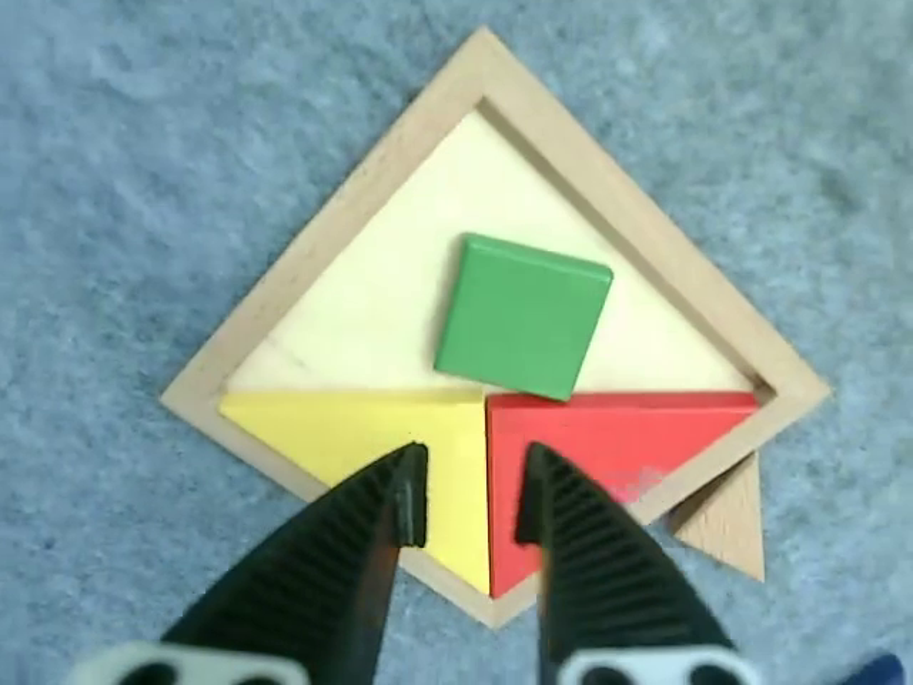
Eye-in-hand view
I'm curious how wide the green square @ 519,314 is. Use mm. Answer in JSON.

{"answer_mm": 35}

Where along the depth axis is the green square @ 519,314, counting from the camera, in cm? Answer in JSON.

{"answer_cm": 14.9}

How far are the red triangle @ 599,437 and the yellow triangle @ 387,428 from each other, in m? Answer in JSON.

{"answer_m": 0.054}

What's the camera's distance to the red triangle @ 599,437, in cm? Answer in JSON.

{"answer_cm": 16.4}

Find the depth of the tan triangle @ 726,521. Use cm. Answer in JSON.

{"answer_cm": 17.6}

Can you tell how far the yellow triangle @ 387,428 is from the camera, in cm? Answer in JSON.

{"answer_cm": 16.5}

